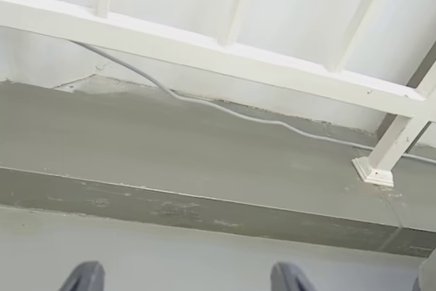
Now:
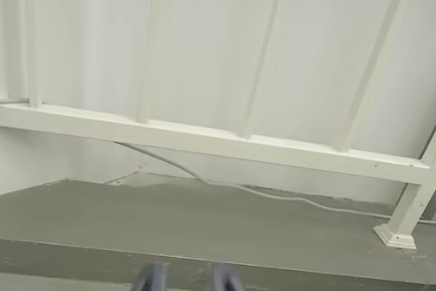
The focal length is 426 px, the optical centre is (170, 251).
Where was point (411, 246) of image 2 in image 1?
[388, 182]
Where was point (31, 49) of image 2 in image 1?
out of view
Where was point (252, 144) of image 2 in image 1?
[234, 55]
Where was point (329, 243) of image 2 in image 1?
[305, 176]
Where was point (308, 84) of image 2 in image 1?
out of view
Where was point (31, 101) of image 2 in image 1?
out of view
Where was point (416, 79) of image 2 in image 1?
out of view
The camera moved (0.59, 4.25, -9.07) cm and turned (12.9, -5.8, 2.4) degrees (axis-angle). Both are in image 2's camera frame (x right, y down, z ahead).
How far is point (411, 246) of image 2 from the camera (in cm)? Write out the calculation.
Same point in image 1: (388, 182)
Lens distortion: small
With the camera's turn undone = (388, 182) rotated by (-12.9, 5.8, -2.4) degrees = (441, 267)
Parallax in x = 441 - 411 = 30 px
Pixels from centre = 441 - 170 = 271 px
Depth = (focal length * move right - pixels from centre * move ahead) / parallax = (426 * 0.59 - 271 * (-9.07)) / 30 = (251.34 - (-2457.97)) / 30 = 2709.31 / 30 = 90.3 cm
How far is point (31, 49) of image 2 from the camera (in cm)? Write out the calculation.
Same point in image 1: out of view, so can't triangulate
Depth: about 69.7 cm
